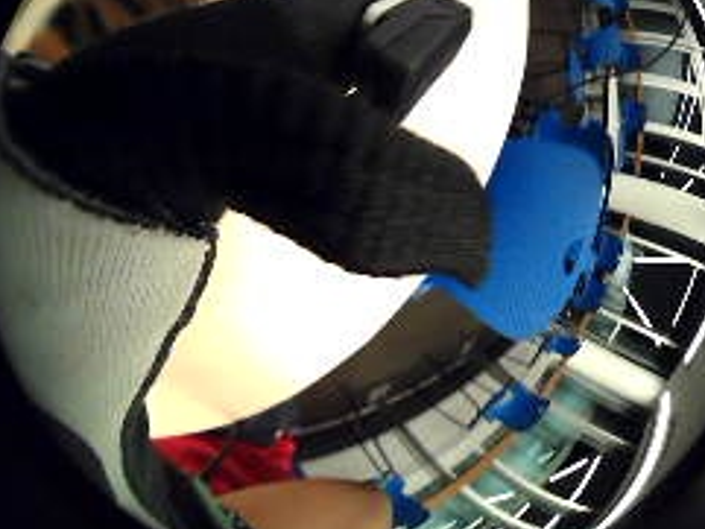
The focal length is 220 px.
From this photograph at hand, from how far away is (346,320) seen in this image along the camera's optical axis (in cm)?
17.1

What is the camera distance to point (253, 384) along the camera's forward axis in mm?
161

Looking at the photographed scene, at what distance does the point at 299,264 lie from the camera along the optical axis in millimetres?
131

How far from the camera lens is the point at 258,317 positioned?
0.137 meters

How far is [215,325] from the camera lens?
12.6cm

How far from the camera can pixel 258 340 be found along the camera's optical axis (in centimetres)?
14.5

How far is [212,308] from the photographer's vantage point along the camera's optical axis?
0.120m

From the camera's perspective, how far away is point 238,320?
0.132 metres

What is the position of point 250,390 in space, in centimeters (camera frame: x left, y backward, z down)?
(8.4, -16.3, 10.6)

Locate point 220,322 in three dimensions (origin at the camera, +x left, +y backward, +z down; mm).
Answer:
(82, -127, 39)

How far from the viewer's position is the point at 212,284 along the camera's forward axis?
0.374ft
